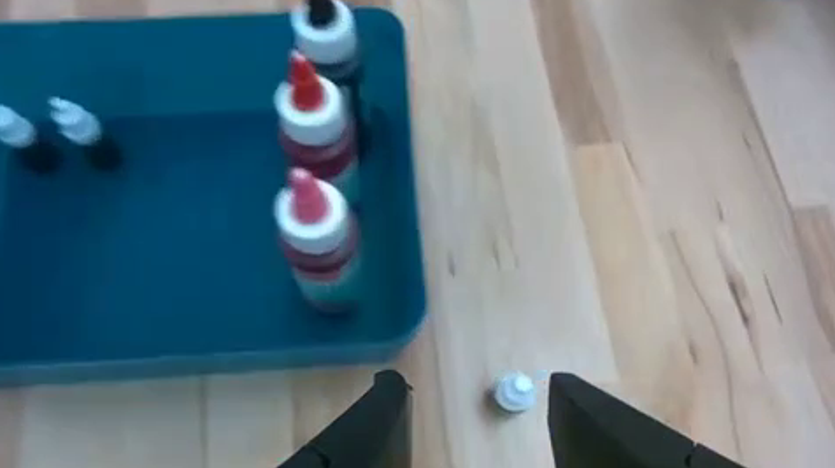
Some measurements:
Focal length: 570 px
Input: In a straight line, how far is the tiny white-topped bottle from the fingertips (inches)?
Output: 6.2 inches.
